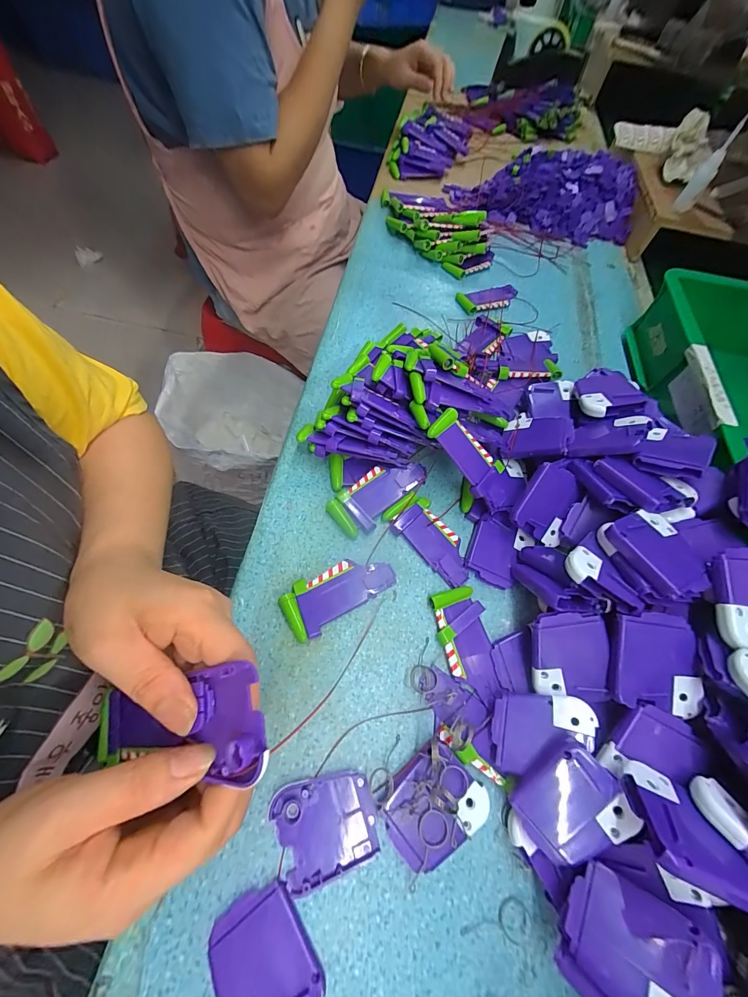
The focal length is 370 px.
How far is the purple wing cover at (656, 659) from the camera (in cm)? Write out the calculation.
Endpoints: (666, 613), (666, 712)
Physical size ≈ 6.4 cm
Size in the image = 712 − 613 = 99 px
Depth = focal length × physical size ÷ size in the image = 370 × 6.4 ÷ 99 = 23.9 cm
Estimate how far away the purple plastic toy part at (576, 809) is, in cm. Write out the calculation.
Endpoints: (545, 753), (631, 839)
Physical size ≈ 7.2 cm
Size in the image = √((631 − 545)² + (839 − 753)²) = 122 px
Depth = focal length × physical size ÷ size in the image = 370 × 7.2 ÷ 122 = 21.8 cm
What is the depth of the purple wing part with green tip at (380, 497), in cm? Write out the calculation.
Endpoints: (342, 532), (418, 464)
Physical size ≈ 9.3 cm
Size in the image = √((418 − 342)² + (532 − 464)²) = 102 px
Depth = focal length × physical size ÷ size in the image = 370 × 9.3 ÷ 102 = 33.7 cm
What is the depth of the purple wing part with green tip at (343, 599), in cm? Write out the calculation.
Endpoints: (292, 632), (390, 566)
Physical size ≈ 9.5 cm
Size in the image = √((390 − 292)² + (632 − 566)²) = 118 px
Depth = focal length × physical size ÷ size in the image = 370 × 9.5 ÷ 118 = 29.8 cm
